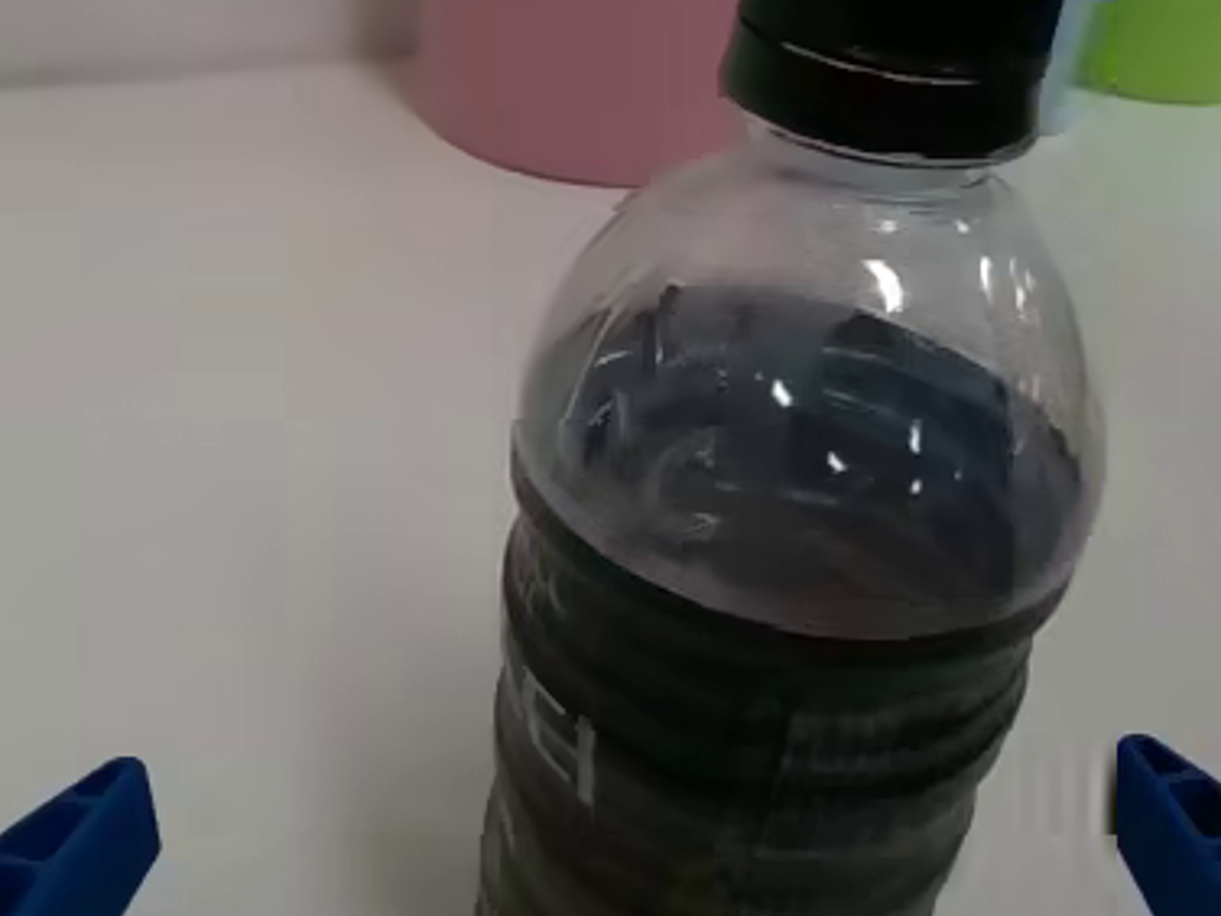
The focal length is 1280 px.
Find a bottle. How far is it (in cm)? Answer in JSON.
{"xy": [797, 495], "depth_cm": 12.5}
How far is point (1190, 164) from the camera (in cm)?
59.6
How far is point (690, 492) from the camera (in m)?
0.127
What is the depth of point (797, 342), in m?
0.125
